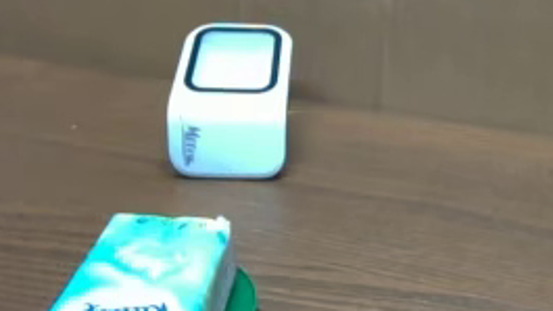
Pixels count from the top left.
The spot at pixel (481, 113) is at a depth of 61.7 cm.
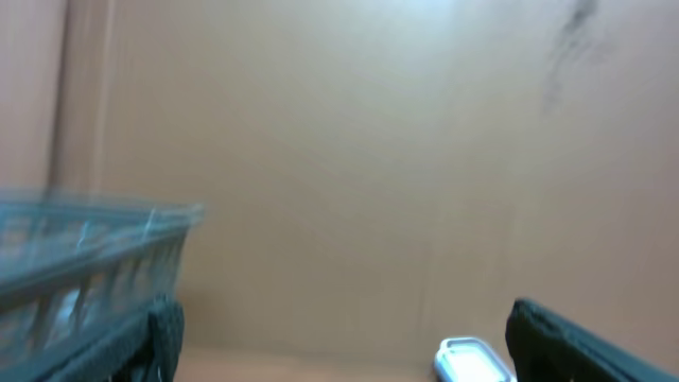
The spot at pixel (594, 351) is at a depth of 6.5 cm.
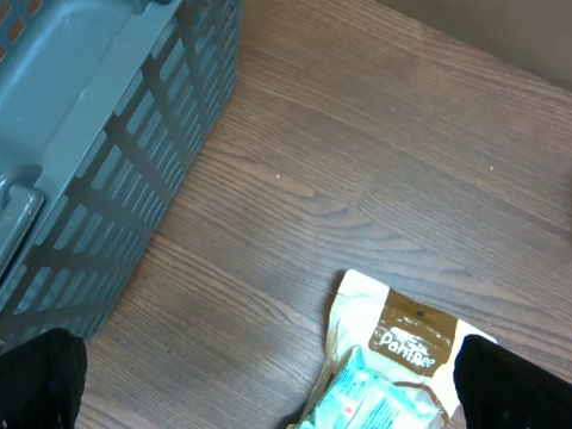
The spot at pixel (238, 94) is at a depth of 44.5 cm.
